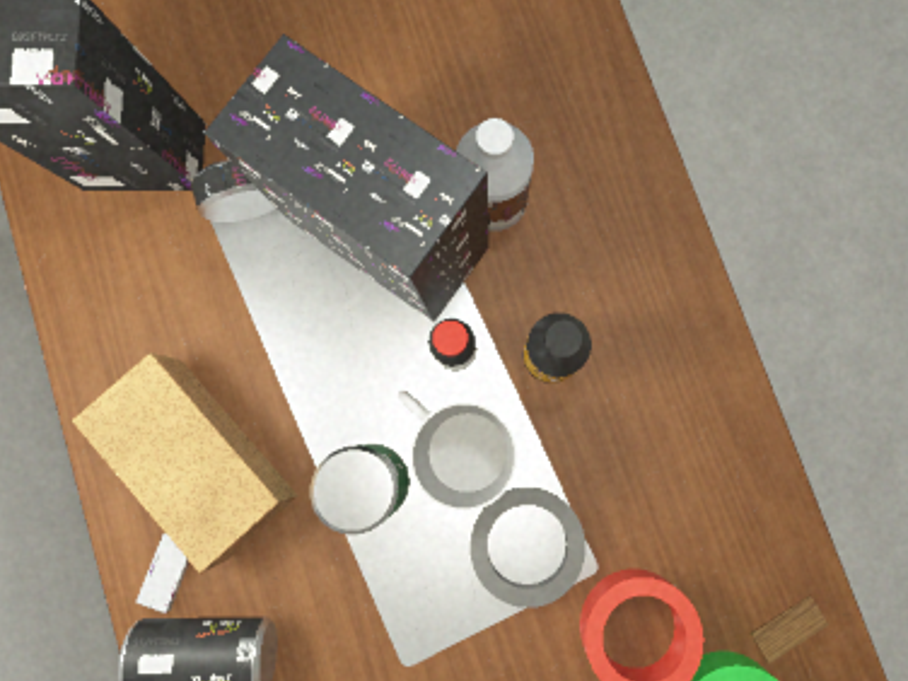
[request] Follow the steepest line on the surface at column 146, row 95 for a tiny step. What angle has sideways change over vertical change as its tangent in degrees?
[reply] 0 deg
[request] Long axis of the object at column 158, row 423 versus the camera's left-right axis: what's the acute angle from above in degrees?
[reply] 48 deg
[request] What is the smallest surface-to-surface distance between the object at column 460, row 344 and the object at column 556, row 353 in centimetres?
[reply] 4.6 cm
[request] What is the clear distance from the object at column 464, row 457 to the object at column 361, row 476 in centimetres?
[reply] 1.5 cm
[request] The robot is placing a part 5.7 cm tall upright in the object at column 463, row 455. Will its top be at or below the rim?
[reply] yes
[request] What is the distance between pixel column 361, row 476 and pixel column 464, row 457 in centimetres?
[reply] 13.3 cm
